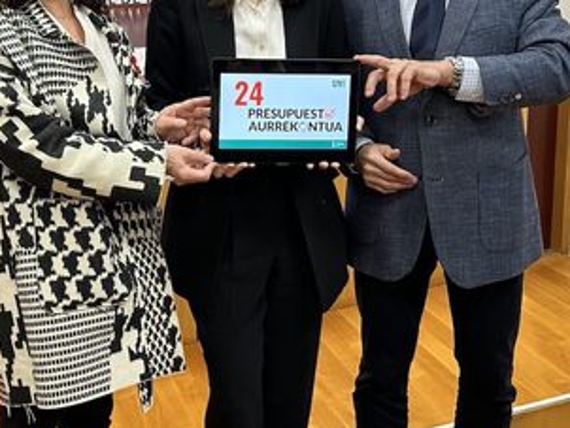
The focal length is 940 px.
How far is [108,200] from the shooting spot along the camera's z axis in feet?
4.99

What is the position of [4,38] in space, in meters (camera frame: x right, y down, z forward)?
(-0.43, -0.27, 1.40)

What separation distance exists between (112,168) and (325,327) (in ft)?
5.41

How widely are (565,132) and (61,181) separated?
2.34 metres

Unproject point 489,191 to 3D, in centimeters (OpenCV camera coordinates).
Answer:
(35, -4, 170)

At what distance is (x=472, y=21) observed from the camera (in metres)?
1.66

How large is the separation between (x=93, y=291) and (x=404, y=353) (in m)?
0.64

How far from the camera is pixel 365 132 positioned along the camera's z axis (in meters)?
1.76

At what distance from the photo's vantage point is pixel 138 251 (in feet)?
5.20

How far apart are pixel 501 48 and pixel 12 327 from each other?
96 centimetres

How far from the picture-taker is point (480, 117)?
66.3 inches

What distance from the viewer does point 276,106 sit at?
1.51 meters

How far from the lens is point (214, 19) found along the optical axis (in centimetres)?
157

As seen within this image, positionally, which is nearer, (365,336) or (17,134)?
(17,134)

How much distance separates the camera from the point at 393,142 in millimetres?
1713

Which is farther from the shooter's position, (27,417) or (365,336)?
(365,336)

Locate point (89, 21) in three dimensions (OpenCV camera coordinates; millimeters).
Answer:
(-332, -327, 1560)

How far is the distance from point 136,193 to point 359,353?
1455 mm

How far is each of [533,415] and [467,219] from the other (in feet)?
2.73

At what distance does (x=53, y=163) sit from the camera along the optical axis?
1.39 m

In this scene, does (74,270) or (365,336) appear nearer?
(74,270)
